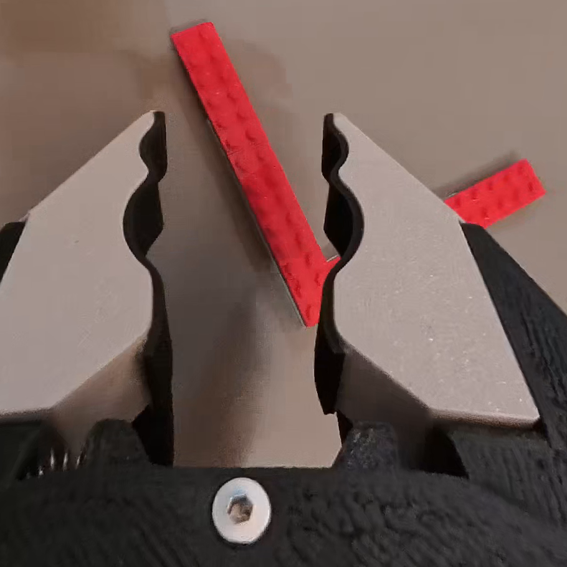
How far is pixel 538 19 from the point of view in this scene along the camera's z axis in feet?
0.70

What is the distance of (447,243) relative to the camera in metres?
0.09

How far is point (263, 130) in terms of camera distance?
6.99 inches

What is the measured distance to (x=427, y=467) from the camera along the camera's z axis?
76 mm

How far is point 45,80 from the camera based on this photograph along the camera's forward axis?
0.15 meters

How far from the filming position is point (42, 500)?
2.21 inches

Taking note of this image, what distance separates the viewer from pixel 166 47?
16.6 centimetres

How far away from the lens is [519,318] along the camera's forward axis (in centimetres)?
8.1
